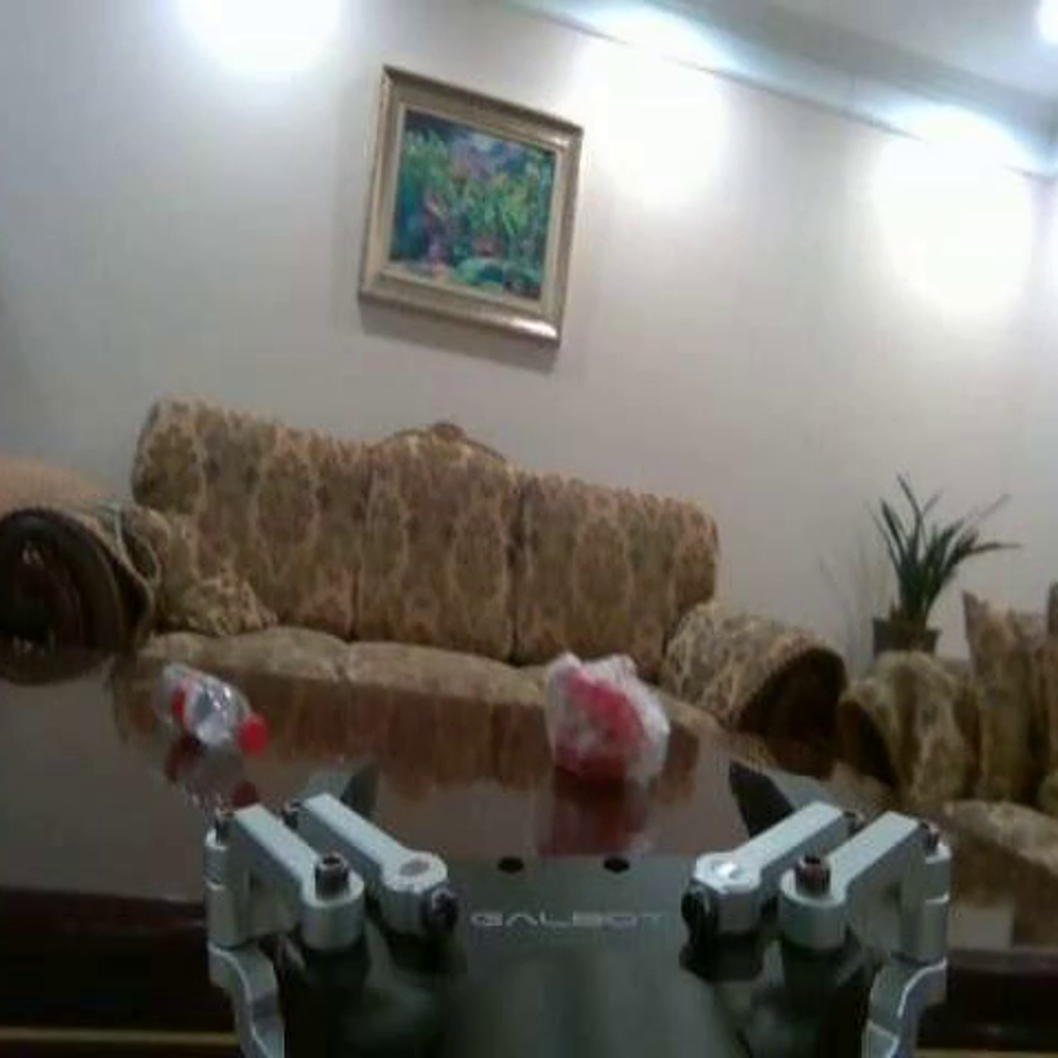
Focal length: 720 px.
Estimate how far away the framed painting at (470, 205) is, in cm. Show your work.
True size ≈ 79.7 cm
Edges: (370, 194), (574, 217)
Apparent size = √((574 - 370)² + (217 - 194)²) = 205 px
Depth = focal length × true size / apparent size = 720 × 79.7 / 205 = 279.9 cm
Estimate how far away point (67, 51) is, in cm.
252.8
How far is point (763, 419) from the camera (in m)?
3.07
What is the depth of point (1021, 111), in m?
3.28
